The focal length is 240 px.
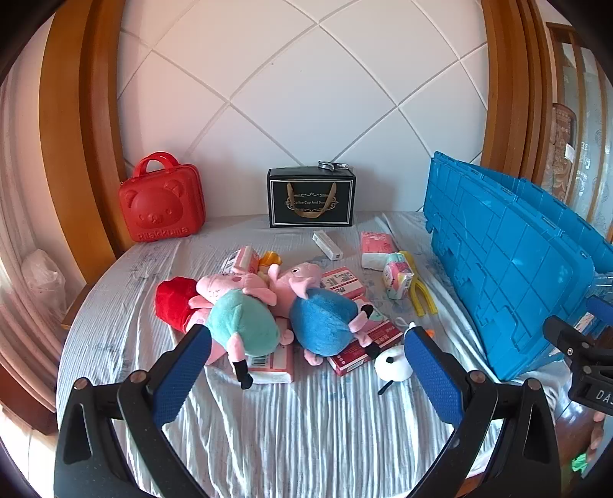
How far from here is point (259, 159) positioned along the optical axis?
77.3 centimetres

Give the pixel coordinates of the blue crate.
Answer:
[510,268]

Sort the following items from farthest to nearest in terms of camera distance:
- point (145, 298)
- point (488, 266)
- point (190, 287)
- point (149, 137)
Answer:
1. point (149, 137)
2. point (145, 298)
3. point (190, 287)
4. point (488, 266)

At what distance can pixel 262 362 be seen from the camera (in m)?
0.328

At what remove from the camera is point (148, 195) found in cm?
60.5

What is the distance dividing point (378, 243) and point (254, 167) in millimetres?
506

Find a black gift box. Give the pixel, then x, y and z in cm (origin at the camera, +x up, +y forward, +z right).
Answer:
(310,197), at (19.4, 73.5, 1.8)

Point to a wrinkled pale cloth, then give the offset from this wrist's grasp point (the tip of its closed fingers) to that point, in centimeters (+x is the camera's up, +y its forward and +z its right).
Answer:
(307, 429), offset (-22.0, 15.4, 0.3)

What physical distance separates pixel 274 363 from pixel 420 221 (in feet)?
2.595

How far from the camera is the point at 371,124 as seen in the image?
0.732 meters

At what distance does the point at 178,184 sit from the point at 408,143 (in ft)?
2.732

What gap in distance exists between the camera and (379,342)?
1.282 feet

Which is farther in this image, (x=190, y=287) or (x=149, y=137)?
(x=149, y=137)

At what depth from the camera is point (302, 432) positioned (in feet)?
0.921

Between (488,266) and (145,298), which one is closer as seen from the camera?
(488,266)

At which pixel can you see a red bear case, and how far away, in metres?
[163, 203], 0.631 metres

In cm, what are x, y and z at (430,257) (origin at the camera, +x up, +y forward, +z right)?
(0.4, 65.3, 38.4)

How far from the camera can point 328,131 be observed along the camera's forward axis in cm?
74.0

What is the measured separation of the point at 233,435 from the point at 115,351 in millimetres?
325

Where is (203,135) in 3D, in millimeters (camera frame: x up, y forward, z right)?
(432, 692, -358)

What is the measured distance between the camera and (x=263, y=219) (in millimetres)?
844
